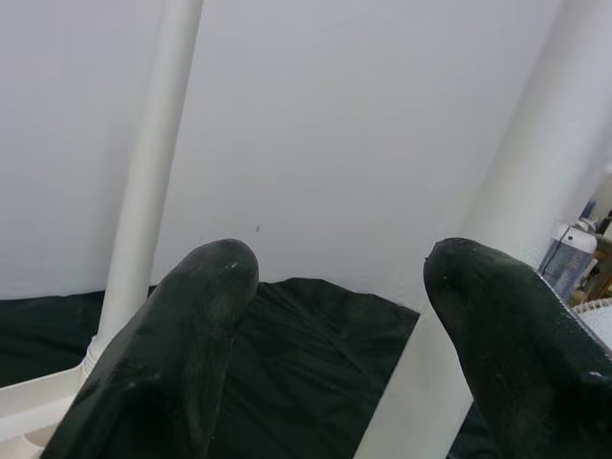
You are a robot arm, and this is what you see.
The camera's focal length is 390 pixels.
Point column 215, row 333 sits 0.070 metres from the camera.
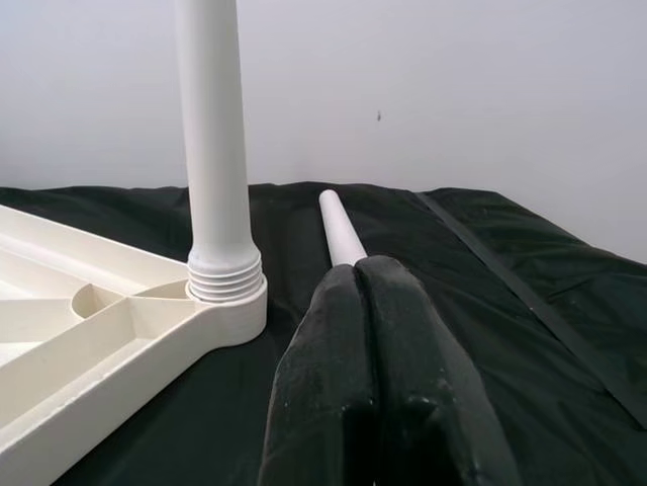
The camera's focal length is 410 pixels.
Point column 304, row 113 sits 0.523 metres from the camera.
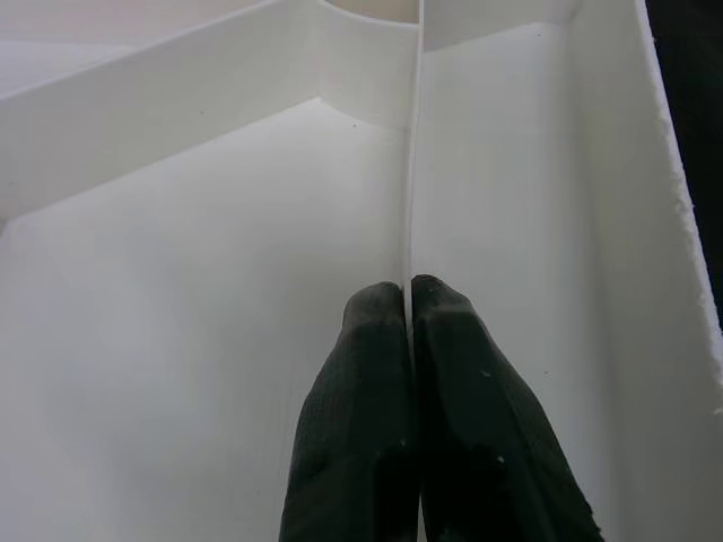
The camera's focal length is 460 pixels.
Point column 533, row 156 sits 0.140 metres from the camera.
